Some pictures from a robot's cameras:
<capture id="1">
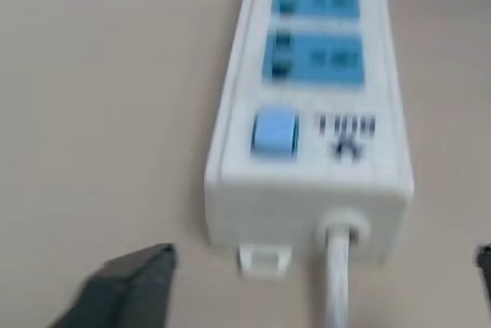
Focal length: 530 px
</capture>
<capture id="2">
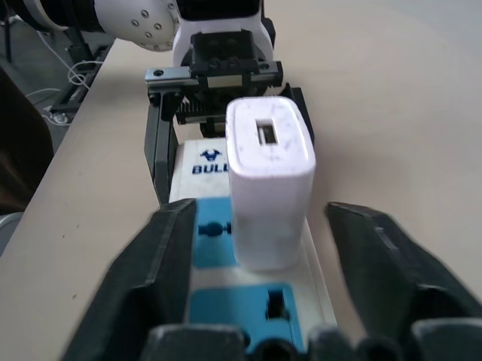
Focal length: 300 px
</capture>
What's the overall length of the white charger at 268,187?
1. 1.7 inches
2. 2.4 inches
2. 2.4 inches

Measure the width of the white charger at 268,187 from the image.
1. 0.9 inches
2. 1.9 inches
1. 0.9 inches

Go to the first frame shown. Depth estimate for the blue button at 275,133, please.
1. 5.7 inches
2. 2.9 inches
1. 5.7 inches

